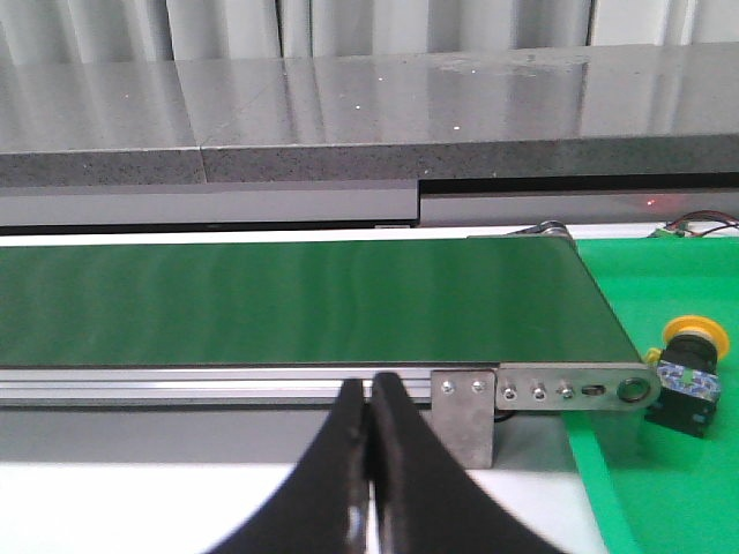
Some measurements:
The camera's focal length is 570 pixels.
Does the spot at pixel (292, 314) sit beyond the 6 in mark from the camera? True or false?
true

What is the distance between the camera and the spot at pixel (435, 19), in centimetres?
about 112.3 cm

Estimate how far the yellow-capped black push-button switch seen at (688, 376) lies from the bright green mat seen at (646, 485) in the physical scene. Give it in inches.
about 2.8 in

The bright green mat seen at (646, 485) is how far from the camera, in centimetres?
about 30.7 cm

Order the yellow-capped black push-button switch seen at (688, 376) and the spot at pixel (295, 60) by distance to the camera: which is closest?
the yellow-capped black push-button switch seen at (688, 376)

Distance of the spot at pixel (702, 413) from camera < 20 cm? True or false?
false

